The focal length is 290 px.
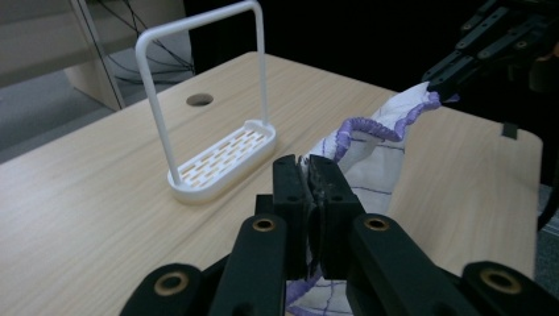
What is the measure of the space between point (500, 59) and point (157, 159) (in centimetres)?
39.5

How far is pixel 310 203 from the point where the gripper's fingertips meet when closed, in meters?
0.029

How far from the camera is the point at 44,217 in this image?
12.66 inches

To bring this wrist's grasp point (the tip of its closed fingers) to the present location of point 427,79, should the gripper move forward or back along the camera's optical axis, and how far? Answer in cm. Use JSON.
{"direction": "forward", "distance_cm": 13.2}

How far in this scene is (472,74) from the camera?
9.23 inches

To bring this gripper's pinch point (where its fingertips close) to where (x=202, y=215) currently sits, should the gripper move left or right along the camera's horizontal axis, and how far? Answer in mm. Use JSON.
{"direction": "left", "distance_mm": 98}

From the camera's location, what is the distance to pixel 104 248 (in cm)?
29.4

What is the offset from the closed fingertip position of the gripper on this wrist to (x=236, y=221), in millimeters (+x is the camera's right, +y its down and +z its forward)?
(-58, 64, 208)

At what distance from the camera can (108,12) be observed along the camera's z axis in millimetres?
1401

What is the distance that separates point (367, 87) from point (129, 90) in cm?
175.4

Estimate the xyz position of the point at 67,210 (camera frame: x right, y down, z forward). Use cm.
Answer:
(-24.6, 6.0, 33.0)

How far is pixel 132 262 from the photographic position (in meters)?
0.283

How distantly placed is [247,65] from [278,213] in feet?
2.023

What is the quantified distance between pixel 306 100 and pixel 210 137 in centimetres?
19.3

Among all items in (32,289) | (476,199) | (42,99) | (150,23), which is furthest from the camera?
(42,99)

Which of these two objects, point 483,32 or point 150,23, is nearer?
point 483,32

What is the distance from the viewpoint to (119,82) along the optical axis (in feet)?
6.331

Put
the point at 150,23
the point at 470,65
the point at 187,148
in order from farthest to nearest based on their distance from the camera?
the point at 150,23
the point at 187,148
the point at 470,65

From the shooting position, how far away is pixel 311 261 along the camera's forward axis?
3.37 inches

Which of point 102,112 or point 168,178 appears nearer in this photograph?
point 168,178

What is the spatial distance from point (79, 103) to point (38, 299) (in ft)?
6.085

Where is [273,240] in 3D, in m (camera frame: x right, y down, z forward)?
(-0.001, 0.019, 0.065)

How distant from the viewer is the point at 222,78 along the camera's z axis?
0.592 meters

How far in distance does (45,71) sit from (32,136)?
0.387 meters

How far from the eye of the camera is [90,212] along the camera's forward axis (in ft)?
1.078

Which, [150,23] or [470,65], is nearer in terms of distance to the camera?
[470,65]

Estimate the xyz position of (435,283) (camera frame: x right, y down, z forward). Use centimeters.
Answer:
(2.8, 2.2, 5.1)
